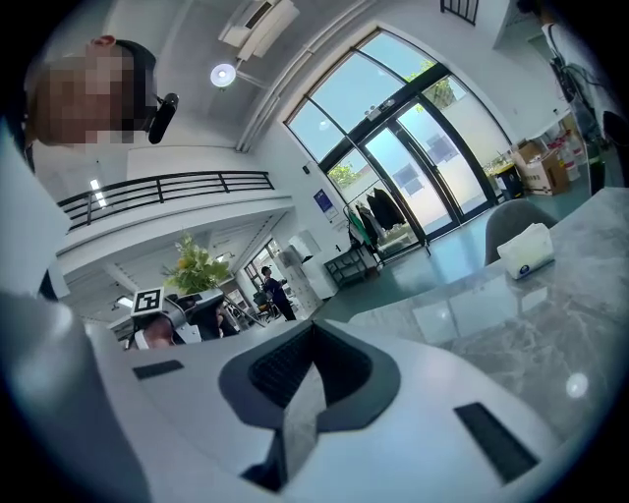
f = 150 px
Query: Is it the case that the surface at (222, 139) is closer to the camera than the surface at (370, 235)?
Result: No
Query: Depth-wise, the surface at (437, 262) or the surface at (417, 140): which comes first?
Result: The surface at (437, 262)
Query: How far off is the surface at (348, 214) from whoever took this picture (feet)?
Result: 9.7 ft
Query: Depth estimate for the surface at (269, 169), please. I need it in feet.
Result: 12.4 ft
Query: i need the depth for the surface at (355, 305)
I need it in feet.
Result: 7.4 ft
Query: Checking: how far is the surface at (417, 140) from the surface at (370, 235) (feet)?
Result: 6.7 ft
